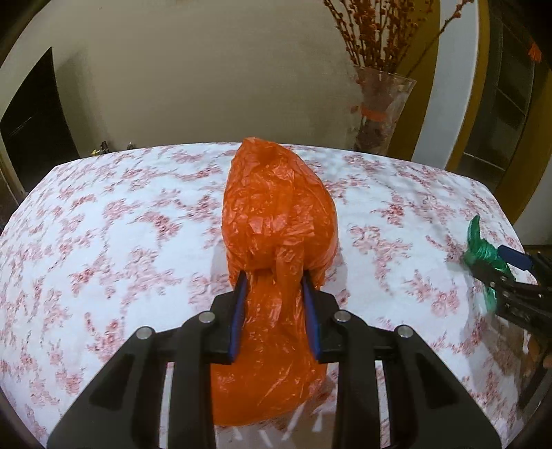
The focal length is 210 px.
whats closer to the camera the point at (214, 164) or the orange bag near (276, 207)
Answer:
orange bag near (276, 207)
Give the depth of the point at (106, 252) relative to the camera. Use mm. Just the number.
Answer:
175
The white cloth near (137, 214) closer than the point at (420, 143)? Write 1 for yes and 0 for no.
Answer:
1
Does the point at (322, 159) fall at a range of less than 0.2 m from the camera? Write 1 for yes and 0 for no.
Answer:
0
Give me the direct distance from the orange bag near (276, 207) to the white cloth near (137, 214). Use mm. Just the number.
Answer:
191
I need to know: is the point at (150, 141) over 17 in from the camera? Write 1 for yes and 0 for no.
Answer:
1
